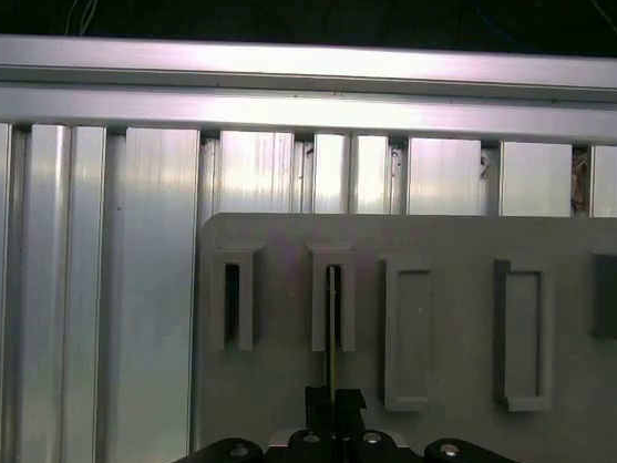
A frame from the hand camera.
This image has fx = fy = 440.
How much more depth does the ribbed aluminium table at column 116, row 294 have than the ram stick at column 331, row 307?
Roughly 0.026 metres
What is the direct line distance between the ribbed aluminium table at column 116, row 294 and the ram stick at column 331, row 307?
Roughly 0.094 metres
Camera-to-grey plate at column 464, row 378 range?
Roughly 0.179 metres
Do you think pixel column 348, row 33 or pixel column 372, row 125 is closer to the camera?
Pixel column 372, row 125
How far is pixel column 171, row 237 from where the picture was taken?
Roughly 0.184 metres
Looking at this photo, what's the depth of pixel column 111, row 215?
Roughly 0.186 metres
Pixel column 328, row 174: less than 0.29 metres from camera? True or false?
True
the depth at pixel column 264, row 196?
Roughly 0.186 metres
